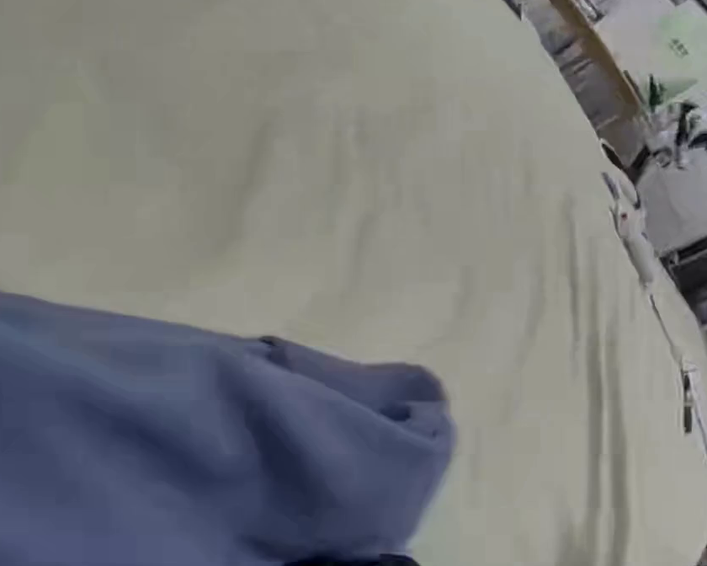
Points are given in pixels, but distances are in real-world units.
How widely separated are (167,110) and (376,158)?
4.32 inches

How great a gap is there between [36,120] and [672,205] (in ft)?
15.362

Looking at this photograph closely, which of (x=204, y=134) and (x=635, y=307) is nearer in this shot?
(x=204, y=134)

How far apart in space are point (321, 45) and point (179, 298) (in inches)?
7.20

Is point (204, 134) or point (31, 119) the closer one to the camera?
point (31, 119)

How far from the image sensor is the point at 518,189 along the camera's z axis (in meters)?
0.360

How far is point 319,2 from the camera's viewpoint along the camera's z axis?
25.5 centimetres

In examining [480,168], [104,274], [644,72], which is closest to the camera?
[104,274]

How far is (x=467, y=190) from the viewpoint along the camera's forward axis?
28.7 centimetres

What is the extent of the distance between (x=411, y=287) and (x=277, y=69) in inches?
4.43

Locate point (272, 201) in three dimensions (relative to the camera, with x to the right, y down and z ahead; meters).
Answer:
(-0.028, -0.029, 0.166)

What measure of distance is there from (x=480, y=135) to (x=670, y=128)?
4123mm

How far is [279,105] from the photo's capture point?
0.620 ft

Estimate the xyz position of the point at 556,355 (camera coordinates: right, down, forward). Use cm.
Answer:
(13.5, 4.5, 29.6)

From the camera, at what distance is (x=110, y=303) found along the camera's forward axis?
9.0 cm

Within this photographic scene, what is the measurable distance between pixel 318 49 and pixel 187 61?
8.9 cm

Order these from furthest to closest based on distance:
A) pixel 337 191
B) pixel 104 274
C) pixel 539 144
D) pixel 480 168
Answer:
pixel 539 144
pixel 480 168
pixel 337 191
pixel 104 274

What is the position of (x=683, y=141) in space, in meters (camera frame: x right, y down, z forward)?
(2.667, -1.245, 3.240)

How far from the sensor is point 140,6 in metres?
0.154

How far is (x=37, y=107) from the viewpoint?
11.2cm

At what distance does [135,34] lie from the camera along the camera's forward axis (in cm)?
14.8

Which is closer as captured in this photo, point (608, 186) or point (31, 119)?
point (31, 119)

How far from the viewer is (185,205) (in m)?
0.121
